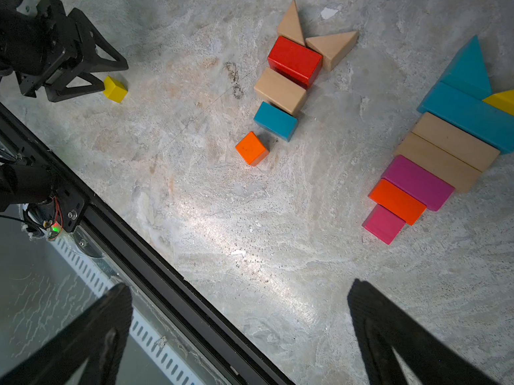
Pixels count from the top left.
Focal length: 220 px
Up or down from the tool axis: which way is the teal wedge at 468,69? Go up.
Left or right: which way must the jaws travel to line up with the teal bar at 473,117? Right, that's it.
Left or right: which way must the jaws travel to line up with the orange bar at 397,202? Right, that's it.
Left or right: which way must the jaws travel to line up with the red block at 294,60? Right, that's it.
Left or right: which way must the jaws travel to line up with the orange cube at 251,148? Right, that's it.
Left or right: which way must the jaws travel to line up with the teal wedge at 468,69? Right, that's it.
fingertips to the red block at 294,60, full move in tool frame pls The hand-frame displacement from the fingertips to the red block at 294,60 is 6.9 cm right, 9.2 cm up and 24.8 cm forward.
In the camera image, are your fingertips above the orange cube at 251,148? No.
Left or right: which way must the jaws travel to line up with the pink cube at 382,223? Right, that's it.
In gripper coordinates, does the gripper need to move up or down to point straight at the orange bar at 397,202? You'd move down.
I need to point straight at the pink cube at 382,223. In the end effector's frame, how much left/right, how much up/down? It's 16.2 cm right and 6.1 cm down in the gripper's frame.
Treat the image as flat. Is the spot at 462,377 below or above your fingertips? In the image, the spot at 462,377 is below the fingertips.
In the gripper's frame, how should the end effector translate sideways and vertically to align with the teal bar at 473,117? Aligning the claw with the teal bar at 473,117 in the end effector's frame takes 24.2 cm right and 4.3 cm up.
